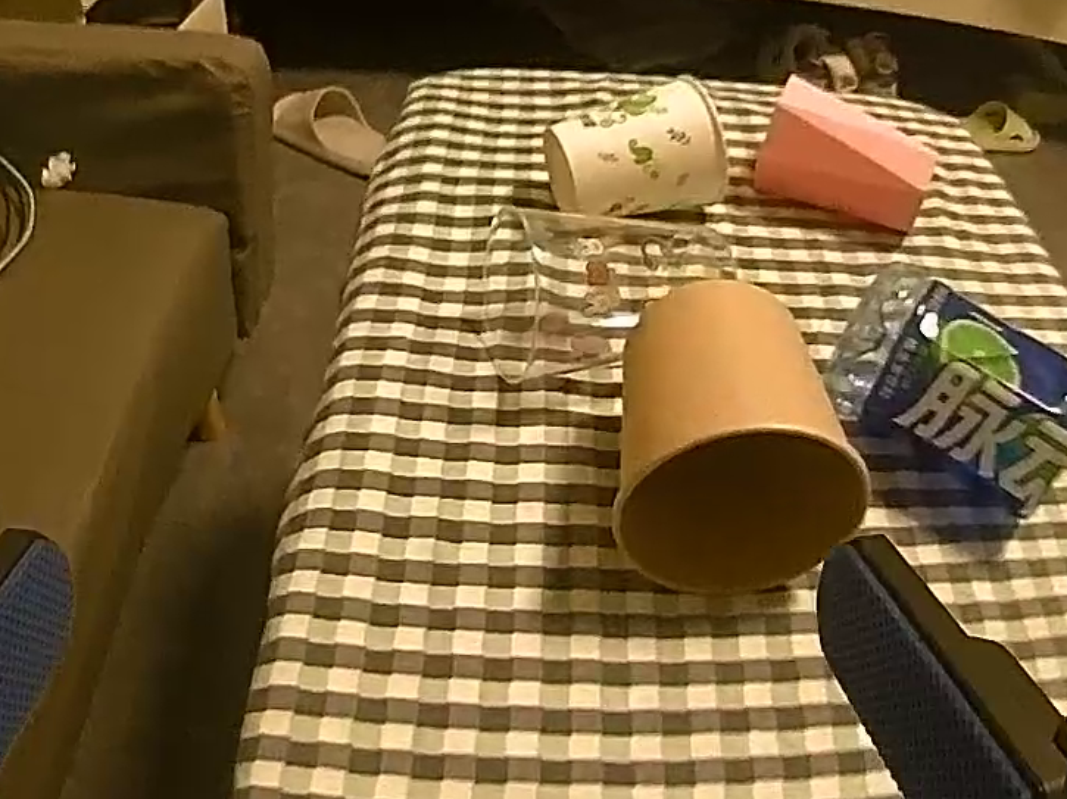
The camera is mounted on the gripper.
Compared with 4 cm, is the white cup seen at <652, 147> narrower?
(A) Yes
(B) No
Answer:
(B) No
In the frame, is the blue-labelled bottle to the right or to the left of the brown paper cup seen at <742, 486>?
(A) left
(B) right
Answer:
(B) right
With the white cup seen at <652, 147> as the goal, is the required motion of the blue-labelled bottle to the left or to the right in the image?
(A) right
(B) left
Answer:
(B) left
